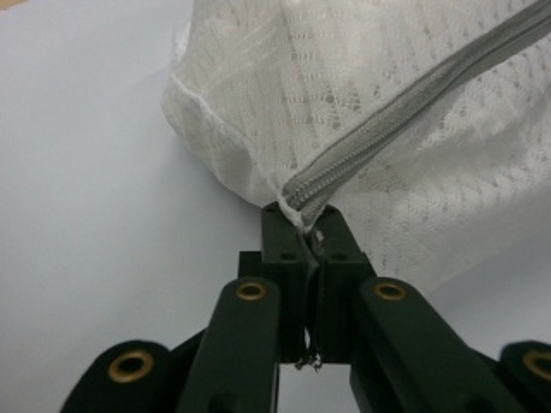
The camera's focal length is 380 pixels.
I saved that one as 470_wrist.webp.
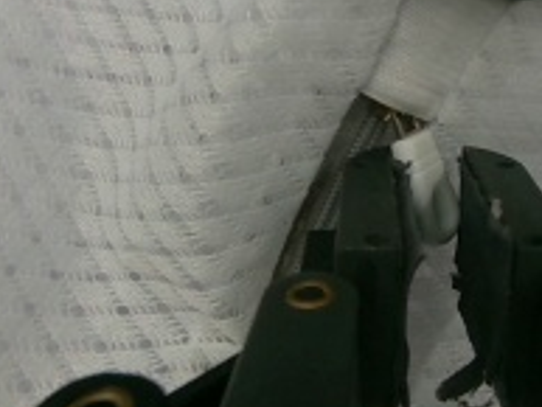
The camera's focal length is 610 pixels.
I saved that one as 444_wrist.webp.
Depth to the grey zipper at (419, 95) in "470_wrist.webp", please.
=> The depth is 10.6 centimeters.
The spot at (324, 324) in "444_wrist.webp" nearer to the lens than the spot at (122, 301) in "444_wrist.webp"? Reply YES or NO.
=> YES.
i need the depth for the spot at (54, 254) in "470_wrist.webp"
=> 18.3 centimeters from the camera.
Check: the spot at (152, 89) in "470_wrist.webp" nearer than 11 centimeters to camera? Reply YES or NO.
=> NO.
